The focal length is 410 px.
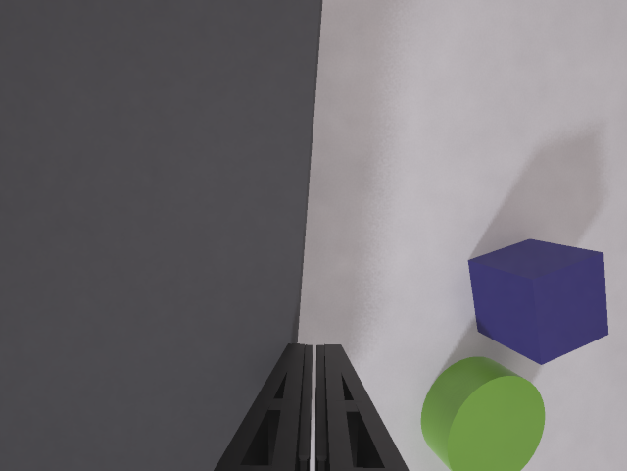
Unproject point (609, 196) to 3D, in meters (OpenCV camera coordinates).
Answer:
(0.163, -0.021, 0.225)

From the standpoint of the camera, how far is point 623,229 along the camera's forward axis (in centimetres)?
23.2

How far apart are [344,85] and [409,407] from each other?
15.5 centimetres

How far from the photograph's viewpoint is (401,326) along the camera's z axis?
0.20m

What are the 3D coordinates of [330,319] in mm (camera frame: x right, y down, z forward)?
(8, 37, 182)

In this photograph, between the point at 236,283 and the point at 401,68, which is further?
the point at 401,68

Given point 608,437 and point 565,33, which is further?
point 608,437

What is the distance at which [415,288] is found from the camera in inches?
7.64

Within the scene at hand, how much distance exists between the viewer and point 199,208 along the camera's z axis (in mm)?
80

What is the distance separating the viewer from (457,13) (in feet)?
0.59

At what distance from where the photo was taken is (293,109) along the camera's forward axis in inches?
3.27

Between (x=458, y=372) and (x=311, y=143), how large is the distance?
6.31 inches

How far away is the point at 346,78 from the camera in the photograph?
0.553 ft

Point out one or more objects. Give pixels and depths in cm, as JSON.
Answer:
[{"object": "cube", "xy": [540, 297], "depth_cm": 16.7}, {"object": "cap", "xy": [482, 417], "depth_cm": 19.0}]

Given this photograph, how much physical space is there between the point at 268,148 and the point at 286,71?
0.02m

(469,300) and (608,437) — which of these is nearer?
(469,300)

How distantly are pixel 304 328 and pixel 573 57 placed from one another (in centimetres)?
18.7

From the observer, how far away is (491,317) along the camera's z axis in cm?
19.6
